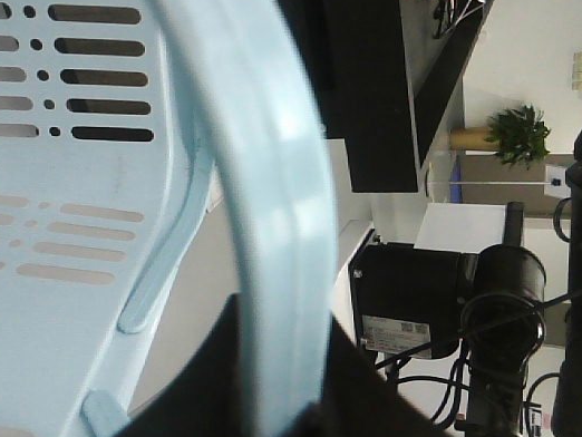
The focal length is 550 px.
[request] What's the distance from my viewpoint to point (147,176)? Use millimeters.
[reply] It's roughly 297 millimeters from the lens.
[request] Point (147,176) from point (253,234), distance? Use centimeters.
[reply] Straight line: 23.9 centimeters.
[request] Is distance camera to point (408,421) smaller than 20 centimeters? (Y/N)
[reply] Y
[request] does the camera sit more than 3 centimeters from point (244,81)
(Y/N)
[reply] Y
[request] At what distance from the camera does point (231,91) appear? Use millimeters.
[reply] It's about 69 millimeters away.
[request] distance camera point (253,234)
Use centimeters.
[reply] 7.1 centimeters or so.
